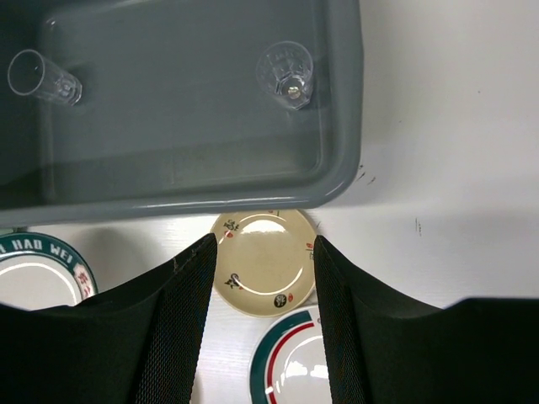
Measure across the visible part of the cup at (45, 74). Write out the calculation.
True size ≈ 5.2 cm
Endpoints: (41, 97), (49, 60)
Apparent size = sqrt((49 - 41)^2 + (97 - 60)^2) = 38 px
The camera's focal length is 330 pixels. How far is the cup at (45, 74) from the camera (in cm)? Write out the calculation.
Depth = focal length * true size / apparent size = 330 * 5.2 / 38 = 45.2 cm
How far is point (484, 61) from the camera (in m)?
0.382
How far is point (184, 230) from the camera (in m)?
0.464
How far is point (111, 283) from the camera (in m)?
0.488
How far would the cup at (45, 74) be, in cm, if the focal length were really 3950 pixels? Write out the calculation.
Depth = focal length * true size / apparent size = 3950 * 5.2 / 38 = 540.5 cm
